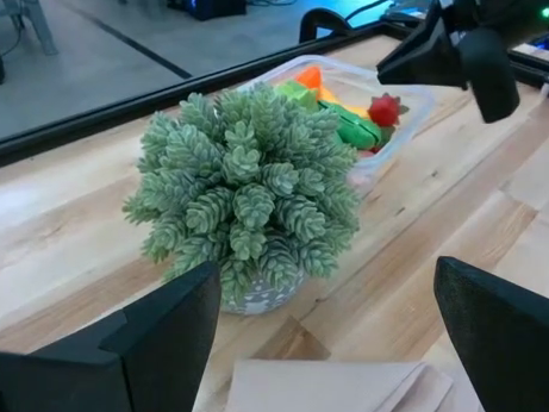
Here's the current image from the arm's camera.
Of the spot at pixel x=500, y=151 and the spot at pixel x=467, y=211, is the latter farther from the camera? Nope
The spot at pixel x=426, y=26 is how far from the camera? 33.8cm
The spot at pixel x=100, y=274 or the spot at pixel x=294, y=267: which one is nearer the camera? The spot at pixel x=294, y=267
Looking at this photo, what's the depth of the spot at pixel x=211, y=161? 20.5cm
